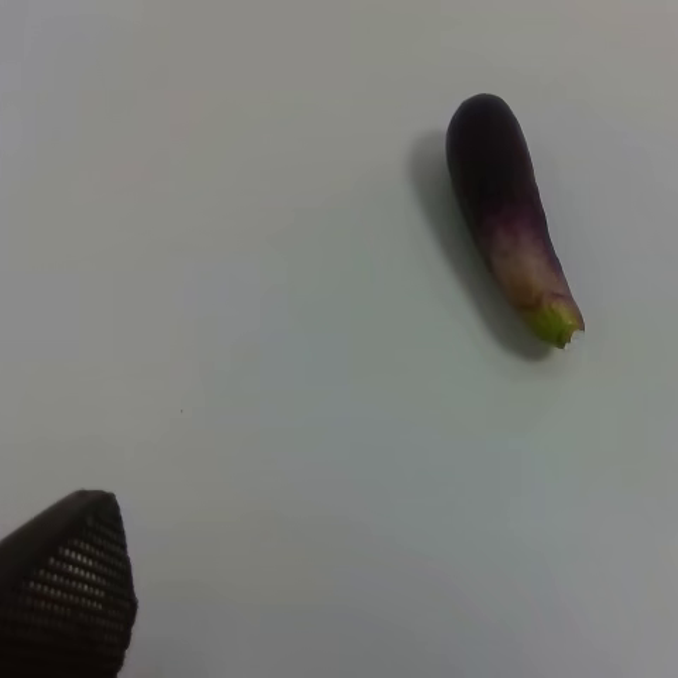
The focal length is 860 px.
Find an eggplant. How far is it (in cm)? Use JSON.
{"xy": [509, 211], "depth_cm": 41.6}
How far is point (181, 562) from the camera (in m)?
0.362
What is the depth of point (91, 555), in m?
0.108
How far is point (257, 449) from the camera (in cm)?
39.0
